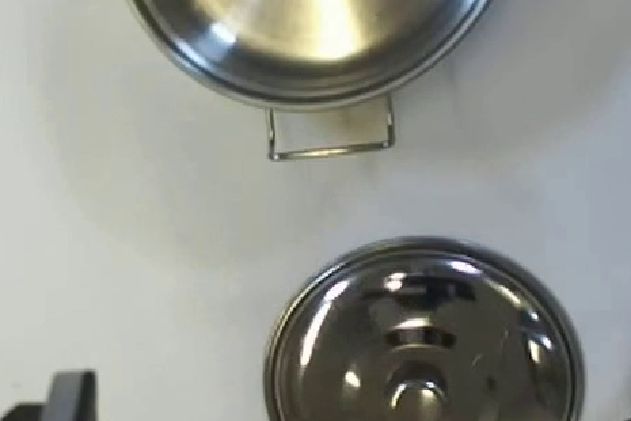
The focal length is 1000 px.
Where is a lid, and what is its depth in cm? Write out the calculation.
Position in the image: (421, 351)
Opposite edges: (265, 380), (581, 380)
Apparent span = 581 - 265 = 316 px
Real span ≈ 9.4 cm
Distance from the camera = focal length * real span / apparent span = 1000 * 9.4 / 316 = 29.7 cm
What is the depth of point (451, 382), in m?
0.297
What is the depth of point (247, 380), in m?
0.323
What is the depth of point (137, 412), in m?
0.335
